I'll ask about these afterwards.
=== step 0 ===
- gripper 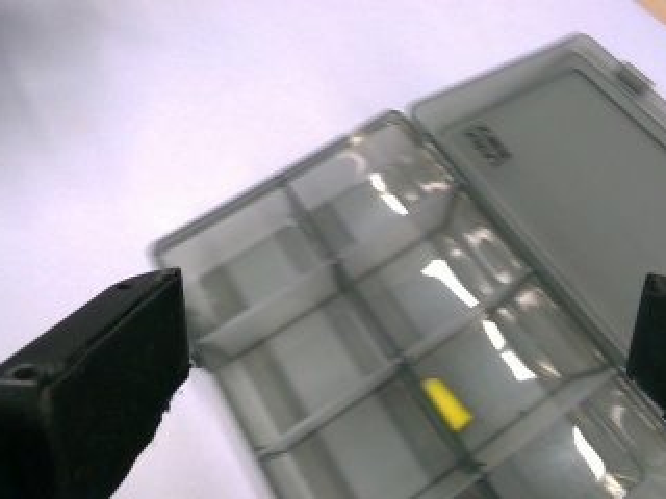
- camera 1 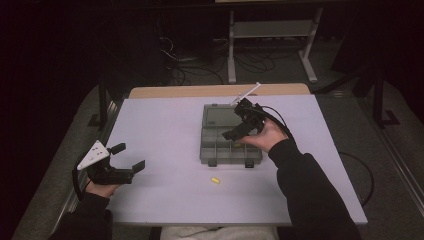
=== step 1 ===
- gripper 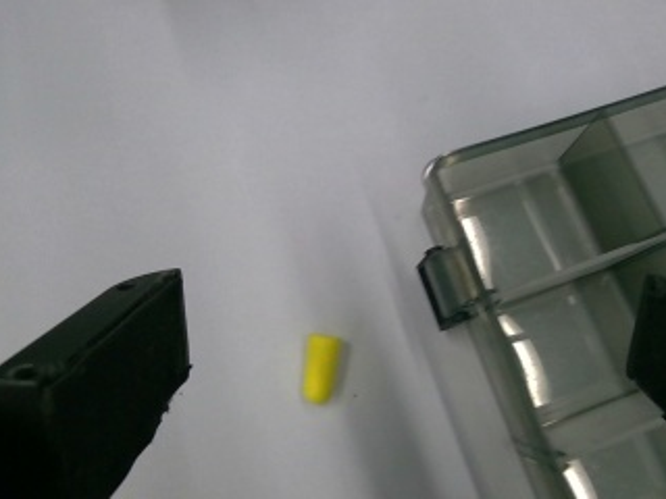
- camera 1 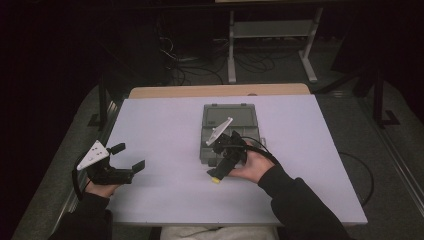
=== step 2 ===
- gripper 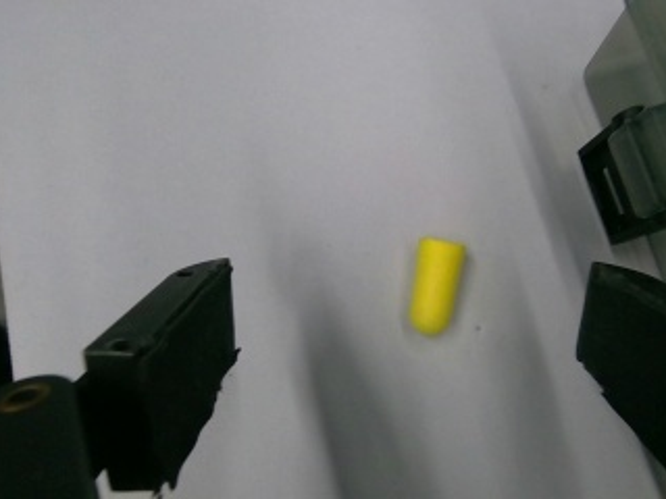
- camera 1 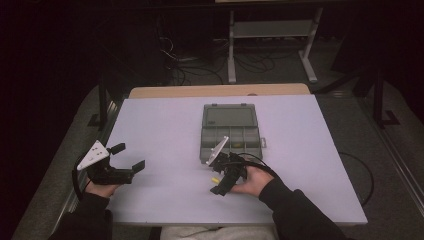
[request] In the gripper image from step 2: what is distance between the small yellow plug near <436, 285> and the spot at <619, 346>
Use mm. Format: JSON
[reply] {"value_mm": 45}
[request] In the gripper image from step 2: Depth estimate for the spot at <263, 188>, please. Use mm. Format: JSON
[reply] {"value_mm": 136}
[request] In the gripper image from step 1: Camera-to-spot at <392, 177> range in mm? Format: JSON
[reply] {"value_mm": 193}
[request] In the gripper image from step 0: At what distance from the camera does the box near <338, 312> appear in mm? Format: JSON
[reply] {"value_mm": 221}
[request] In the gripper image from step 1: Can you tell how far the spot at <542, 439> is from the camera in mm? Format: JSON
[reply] {"value_mm": 125}
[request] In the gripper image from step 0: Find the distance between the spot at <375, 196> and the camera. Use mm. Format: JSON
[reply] {"value_mm": 243}
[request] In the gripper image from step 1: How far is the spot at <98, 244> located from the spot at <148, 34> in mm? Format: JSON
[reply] {"value_mm": 106}
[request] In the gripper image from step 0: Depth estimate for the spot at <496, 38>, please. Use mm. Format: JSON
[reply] {"value_mm": 275}
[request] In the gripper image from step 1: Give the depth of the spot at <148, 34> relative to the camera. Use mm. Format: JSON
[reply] {"value_mm": 222}
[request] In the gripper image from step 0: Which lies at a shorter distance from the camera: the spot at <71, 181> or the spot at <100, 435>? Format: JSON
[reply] {"value": "spot at <100, 435>"}
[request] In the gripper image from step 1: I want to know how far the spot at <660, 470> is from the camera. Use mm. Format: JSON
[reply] {"value_mm": 153}
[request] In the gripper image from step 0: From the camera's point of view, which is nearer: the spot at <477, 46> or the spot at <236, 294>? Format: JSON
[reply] {"value": "spot at <236, 294>"}
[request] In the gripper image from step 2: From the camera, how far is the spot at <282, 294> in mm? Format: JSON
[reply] {"value_mm": 129}
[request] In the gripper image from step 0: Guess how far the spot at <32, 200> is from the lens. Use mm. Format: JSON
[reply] {"value_mm": 268}
